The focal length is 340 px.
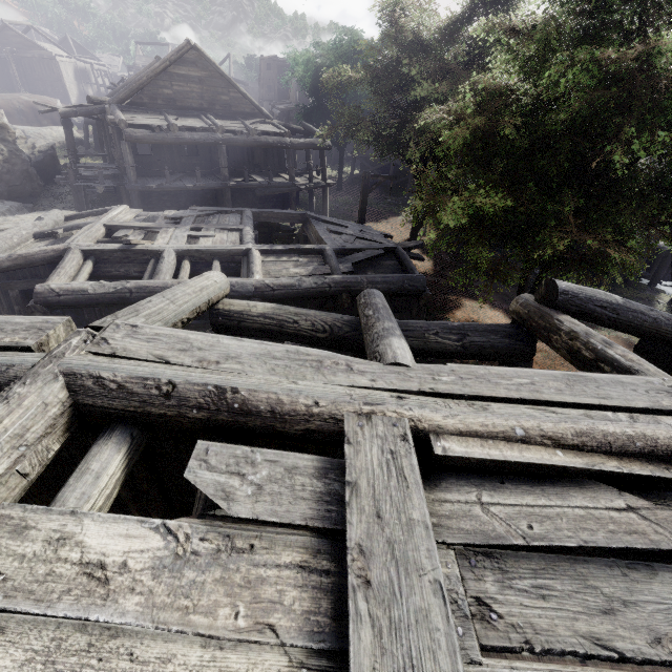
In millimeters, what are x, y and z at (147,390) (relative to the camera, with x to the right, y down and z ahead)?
(-1151, 330, 2053)

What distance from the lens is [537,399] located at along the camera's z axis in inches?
89.8

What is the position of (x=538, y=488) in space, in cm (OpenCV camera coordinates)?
(113, 85, 187)

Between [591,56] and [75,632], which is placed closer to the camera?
[75,632]

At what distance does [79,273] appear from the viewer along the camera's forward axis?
8.13 m

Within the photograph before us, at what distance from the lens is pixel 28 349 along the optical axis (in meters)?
2.31

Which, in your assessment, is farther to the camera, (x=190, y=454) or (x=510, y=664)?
(x=190, y=454)

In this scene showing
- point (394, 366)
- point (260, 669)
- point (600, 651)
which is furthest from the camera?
point (394, 366)

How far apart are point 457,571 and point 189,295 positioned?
132 inches

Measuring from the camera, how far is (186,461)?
123 inches

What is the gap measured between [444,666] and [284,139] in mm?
22861

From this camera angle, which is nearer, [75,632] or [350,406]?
[75,632]

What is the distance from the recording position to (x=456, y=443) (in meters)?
1.96

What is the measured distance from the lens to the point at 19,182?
19.5 m

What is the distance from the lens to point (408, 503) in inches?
62.7

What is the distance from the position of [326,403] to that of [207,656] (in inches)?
47.2

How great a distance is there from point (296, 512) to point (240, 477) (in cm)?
35

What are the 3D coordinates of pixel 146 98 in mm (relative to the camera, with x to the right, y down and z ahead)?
(-9818, -12320, 17406)

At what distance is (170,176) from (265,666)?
21.3m

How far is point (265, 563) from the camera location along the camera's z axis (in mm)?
1480

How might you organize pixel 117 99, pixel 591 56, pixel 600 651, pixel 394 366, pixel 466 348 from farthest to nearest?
pixel 117 99 → pixel 591 56 → pixel 466 348 → pixel 394 366 → pixel 600 651

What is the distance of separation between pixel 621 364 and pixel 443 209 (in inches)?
218

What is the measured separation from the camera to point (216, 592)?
4.51 ft
